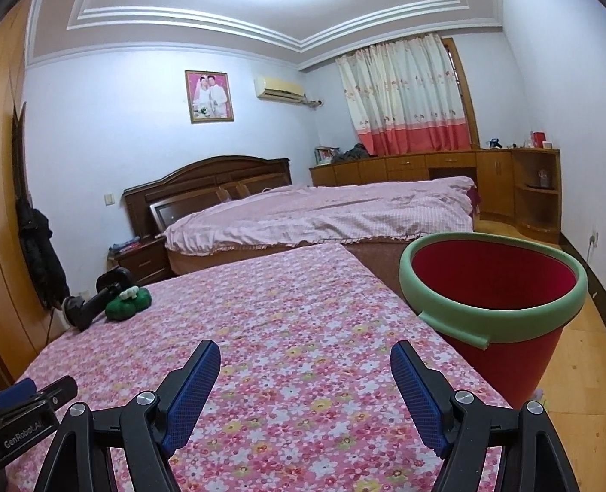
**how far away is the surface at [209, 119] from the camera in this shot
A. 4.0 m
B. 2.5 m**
B

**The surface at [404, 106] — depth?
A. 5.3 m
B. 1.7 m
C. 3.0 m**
C

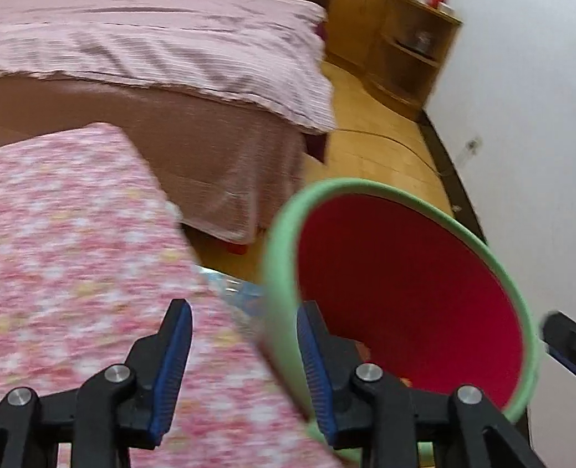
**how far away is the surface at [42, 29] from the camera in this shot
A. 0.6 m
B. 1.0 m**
A

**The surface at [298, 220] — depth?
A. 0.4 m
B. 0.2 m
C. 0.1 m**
B

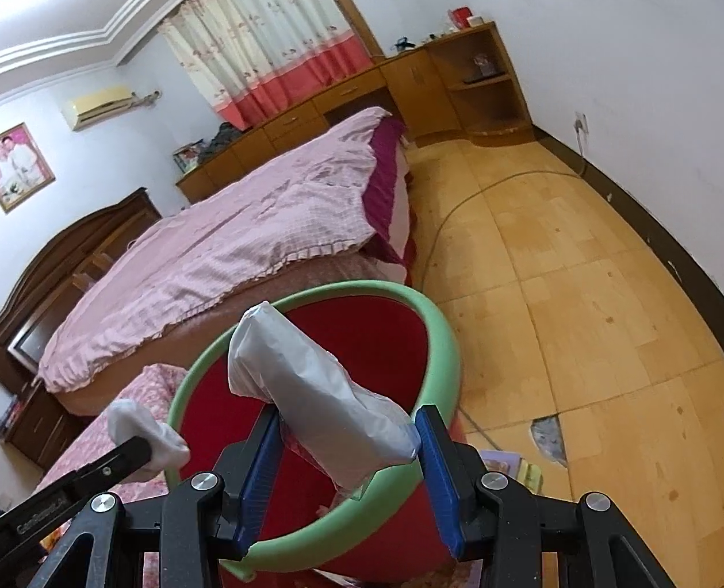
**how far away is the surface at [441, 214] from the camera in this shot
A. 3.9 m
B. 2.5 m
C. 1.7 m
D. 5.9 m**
C

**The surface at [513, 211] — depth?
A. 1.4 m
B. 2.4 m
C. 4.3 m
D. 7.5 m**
A

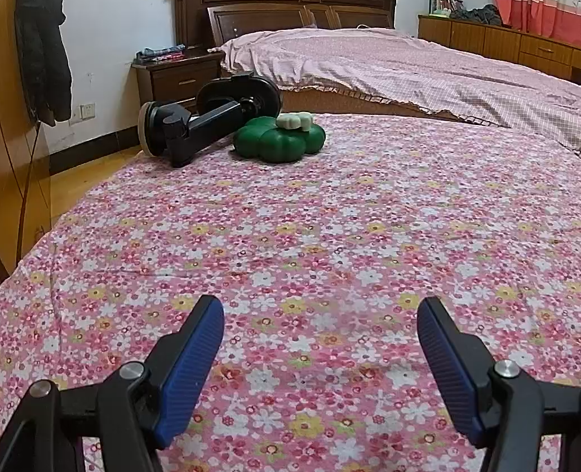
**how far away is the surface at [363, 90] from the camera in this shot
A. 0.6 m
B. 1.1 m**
B

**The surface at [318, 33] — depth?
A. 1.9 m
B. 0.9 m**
A

